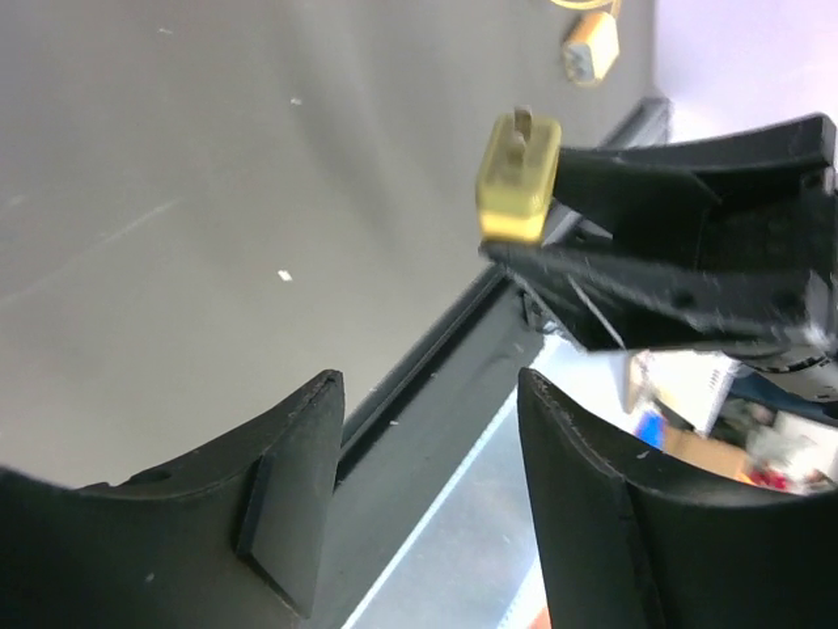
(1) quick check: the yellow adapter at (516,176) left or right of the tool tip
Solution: Hmm, right.
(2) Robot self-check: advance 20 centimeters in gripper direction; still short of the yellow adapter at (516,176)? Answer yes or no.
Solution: no
